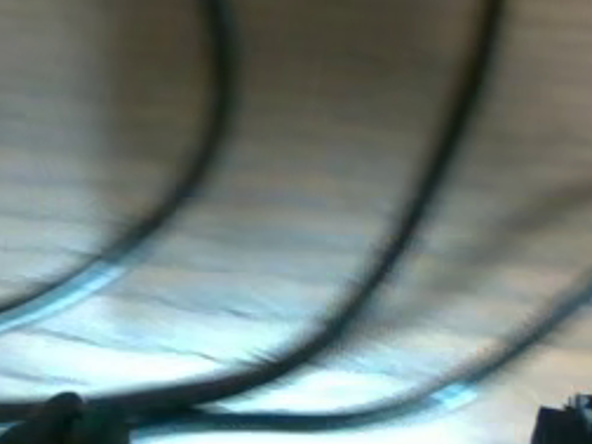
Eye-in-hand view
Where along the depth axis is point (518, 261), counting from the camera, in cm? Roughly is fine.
Roughly 17 cm.
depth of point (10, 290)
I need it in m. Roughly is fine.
Around 0.16 m.
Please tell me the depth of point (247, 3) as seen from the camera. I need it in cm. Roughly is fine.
It's roughly 15 cm from the lens.
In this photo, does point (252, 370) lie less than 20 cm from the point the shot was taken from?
yes
